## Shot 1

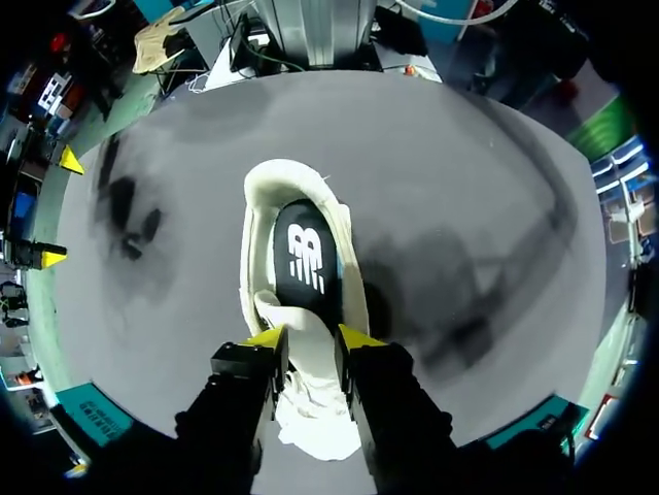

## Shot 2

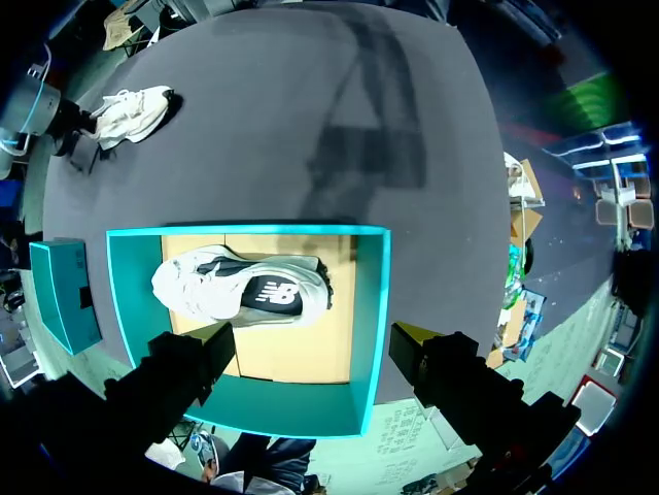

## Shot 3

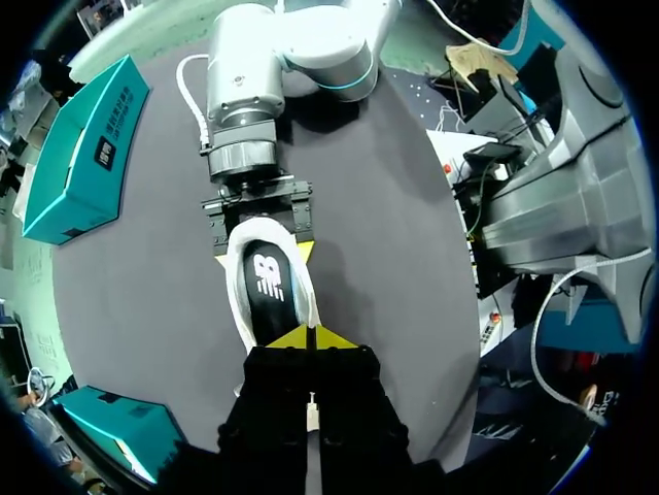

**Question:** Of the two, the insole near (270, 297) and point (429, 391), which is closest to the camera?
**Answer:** The insole near (270, 297).

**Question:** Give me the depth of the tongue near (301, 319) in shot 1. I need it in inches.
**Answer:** 4.7 inches.

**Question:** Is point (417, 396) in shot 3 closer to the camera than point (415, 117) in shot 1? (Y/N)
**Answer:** N.

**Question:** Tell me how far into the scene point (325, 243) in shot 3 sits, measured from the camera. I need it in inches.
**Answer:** 12.2 inches.

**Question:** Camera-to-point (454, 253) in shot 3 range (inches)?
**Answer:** 13.2 inches.

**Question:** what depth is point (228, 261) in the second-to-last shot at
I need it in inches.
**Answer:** 11.0 inches.

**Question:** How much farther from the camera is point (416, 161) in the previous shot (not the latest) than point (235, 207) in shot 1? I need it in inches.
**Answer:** 3.7 inches.

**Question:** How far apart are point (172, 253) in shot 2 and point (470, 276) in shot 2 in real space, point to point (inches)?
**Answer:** 22.3 inches.

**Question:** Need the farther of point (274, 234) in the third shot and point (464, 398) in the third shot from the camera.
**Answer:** Point (464, 398) in the third shot.

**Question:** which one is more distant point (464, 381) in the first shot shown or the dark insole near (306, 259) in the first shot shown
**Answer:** Point (464, 381) in the first shot shown.

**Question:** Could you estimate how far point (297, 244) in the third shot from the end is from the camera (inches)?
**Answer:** 6.7 inches.

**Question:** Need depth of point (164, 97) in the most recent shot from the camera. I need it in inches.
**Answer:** 12.5 inches.

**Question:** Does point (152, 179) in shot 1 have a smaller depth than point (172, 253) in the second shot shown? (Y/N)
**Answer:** Y.

